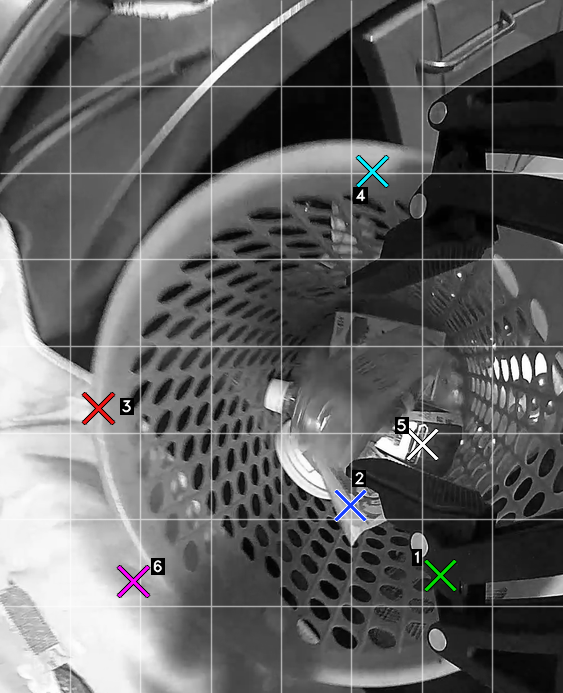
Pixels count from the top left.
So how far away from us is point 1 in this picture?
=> 2.3 in, roughly.
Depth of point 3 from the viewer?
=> Somewhere near 7.1 in.
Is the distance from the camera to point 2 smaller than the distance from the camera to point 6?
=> No.
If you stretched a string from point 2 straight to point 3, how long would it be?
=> 8.2 in or so.
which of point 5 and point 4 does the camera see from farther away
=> Looks like point 5.
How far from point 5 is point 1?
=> approx 9.0 in
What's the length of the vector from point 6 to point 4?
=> Around 9.8 in.
